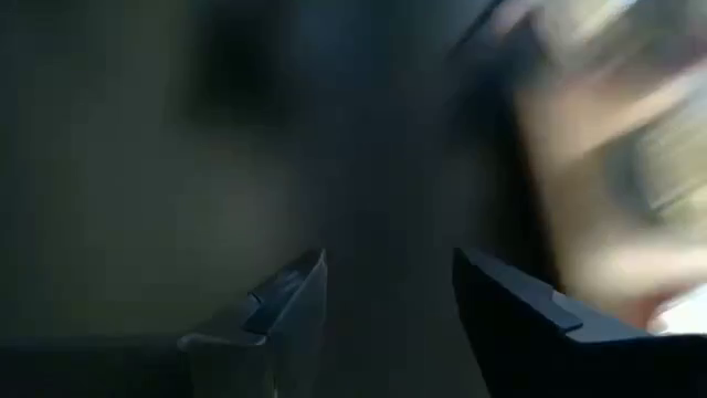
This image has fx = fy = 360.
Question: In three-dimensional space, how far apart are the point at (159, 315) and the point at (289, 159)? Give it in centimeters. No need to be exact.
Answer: ~13 centimeters

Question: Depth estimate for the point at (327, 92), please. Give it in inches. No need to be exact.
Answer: ~12 inches

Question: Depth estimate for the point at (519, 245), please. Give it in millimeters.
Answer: ~304 millimeters

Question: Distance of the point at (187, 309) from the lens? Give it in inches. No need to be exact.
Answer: ~9 inches

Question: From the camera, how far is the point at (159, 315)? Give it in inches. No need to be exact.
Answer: ~9 inches

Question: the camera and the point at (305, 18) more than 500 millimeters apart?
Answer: No

